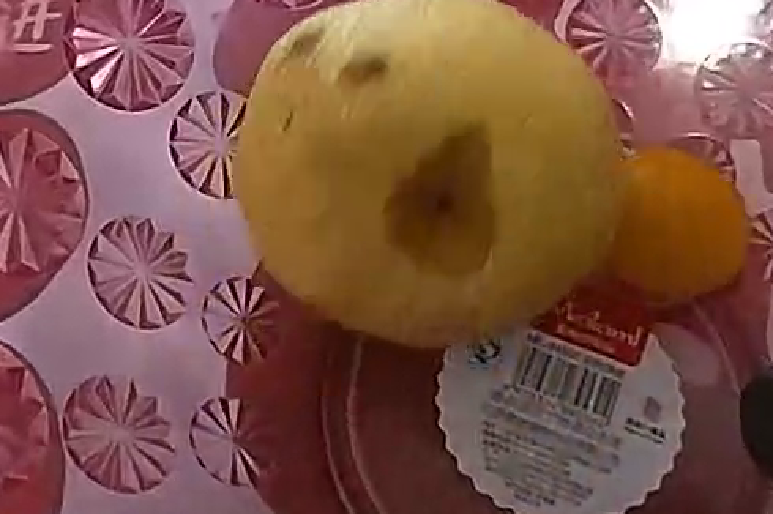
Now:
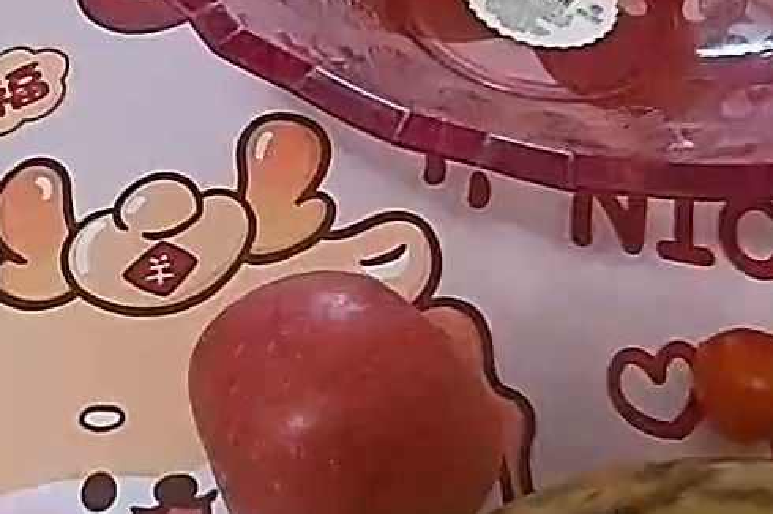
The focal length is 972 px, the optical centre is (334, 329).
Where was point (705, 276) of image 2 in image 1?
out of view
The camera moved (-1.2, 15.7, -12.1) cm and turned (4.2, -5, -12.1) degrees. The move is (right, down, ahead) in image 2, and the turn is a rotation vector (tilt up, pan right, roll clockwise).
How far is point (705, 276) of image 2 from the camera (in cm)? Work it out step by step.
Same point in image 1: out of view, so can't triangulate
Depth ≈ 26.6 cm
